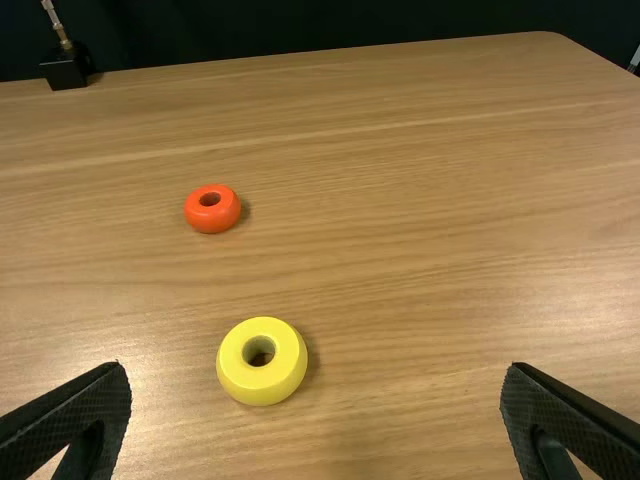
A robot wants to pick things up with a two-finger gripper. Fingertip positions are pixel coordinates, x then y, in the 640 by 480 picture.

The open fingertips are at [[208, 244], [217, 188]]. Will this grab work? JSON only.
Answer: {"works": true}

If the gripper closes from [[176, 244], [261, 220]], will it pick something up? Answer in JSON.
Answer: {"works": false, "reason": "slips"}

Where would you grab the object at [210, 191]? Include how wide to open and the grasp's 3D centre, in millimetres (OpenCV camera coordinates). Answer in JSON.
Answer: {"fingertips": [[173, 226], [254, 204]], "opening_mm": 65, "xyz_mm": [-78, -21, 310]}

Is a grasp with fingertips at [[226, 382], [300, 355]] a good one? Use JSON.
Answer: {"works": false, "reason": "too_narrow"}

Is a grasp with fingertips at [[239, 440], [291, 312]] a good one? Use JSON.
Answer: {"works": true}

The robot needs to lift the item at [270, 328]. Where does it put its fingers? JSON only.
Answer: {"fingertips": [[201, 389], [323, 349]]}

